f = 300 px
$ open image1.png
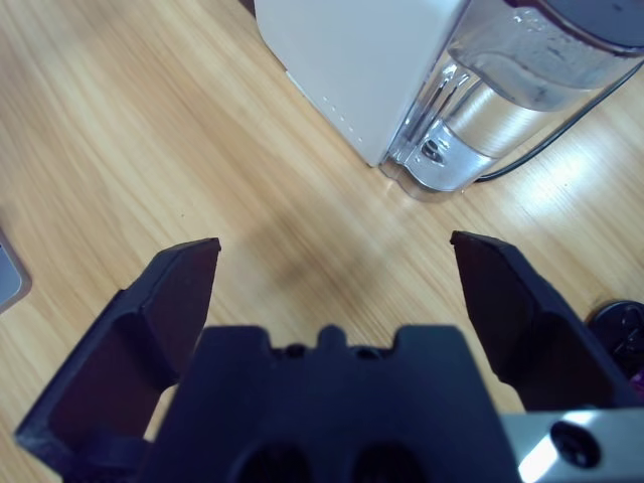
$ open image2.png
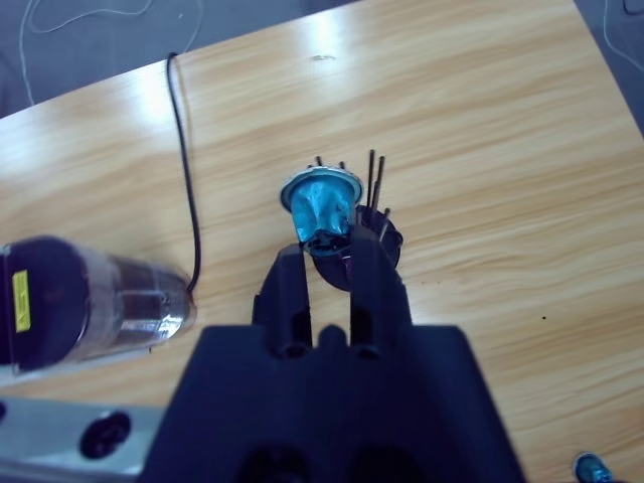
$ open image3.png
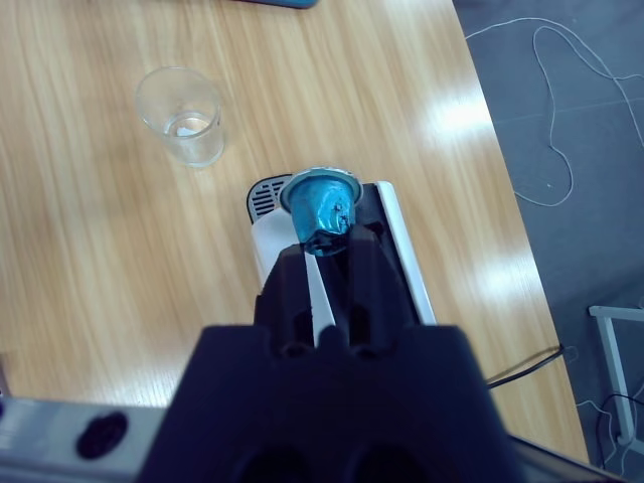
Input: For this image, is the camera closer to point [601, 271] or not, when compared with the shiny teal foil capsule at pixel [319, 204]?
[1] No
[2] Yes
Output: 1
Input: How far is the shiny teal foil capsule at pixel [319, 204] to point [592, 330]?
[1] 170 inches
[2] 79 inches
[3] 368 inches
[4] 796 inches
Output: 2
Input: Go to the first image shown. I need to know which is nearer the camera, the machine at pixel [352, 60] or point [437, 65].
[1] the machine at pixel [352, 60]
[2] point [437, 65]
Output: 2
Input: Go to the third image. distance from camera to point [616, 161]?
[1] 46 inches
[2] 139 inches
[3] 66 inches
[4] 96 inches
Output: 3
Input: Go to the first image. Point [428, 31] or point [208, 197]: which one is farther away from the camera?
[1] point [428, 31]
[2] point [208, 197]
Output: 2
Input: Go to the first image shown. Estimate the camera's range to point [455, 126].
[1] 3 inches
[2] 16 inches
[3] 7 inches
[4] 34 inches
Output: 3
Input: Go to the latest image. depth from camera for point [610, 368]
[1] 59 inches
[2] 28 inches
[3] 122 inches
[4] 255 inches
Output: 1
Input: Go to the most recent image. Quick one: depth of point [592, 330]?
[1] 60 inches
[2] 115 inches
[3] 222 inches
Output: 1
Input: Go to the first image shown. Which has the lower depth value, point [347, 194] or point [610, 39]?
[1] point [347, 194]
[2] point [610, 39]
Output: 2
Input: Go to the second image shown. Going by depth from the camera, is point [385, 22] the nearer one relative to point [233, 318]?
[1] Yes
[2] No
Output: 2
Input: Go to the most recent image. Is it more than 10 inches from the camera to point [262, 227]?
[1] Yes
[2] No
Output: 2
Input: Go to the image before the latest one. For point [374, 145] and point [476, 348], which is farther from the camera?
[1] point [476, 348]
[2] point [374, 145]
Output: 2
